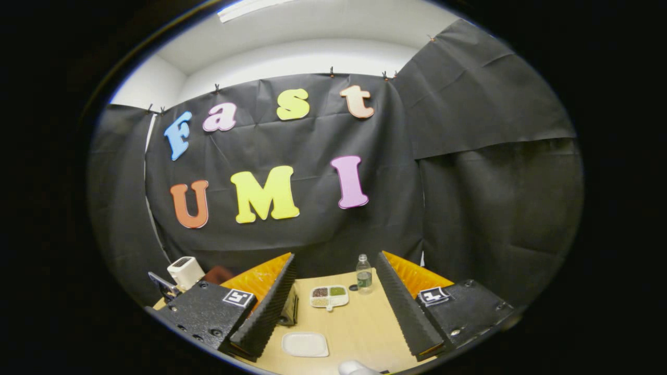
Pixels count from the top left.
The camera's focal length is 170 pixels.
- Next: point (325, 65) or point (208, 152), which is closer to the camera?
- point (208, 152)
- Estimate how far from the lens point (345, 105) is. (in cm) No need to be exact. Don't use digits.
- ninety-four centimetres
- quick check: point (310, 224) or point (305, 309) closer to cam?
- point (305, 309)
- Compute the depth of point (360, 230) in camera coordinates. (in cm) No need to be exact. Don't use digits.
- ninety centimetres
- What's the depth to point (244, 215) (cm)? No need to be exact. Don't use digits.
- eighty centimetres
